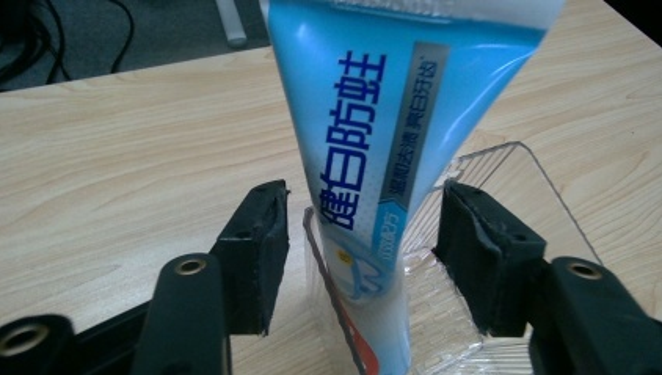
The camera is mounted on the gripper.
Question: Work out how far the point at <333, 264> is from the camera's viewpoint.
Answer: 4.0 in

Question: depth from camera for the point at <643, 256>
Answer: 10.5 in

Question: Compare the depth of the point at <518, 187> and the point at <178, 178>; which is closer to the camera?
Answer: the point at <518, 187>

Question: Measure the straight-line distance from the point at <541, 225> to the point at <229, 243>.
Answer: 5.7 in

Question: Of the two, the point at <541, 225> and the point at <229, 243>, which is closest to the camera?
Answer: the point at <229, 243>

Question: Kindly provide the distance between the point at <643, 256> and the point at <518, 187>.
Answer: 7.9 in

